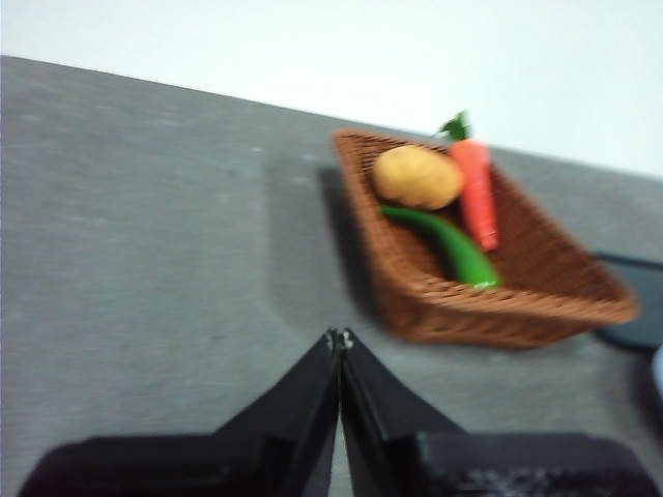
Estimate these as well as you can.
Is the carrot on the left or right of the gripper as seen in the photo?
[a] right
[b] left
[a] right
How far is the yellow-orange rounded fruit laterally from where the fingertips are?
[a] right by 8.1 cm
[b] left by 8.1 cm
[a] right by 8.1 cm
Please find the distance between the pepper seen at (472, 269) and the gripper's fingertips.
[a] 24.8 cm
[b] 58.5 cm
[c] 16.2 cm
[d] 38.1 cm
[a] 24.8 cm
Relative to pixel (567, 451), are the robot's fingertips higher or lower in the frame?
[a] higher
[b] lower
[a] higher
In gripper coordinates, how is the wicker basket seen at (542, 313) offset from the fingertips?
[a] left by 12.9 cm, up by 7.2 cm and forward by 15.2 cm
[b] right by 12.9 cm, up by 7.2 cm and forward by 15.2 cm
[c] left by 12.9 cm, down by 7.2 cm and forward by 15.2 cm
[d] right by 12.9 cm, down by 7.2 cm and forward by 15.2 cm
[d] right by 12.9 cm, down by 7.2 cm and forward by 15.2 cm
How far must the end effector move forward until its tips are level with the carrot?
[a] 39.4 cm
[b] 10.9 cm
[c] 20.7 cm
[a] 39.4 cm
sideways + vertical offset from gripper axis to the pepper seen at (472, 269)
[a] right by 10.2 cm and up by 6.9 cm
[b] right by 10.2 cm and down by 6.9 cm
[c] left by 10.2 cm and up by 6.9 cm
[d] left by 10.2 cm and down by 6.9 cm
[b] right by 10.2 cm and down by 6.9 cm
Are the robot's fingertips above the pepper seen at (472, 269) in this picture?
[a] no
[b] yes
[a] no
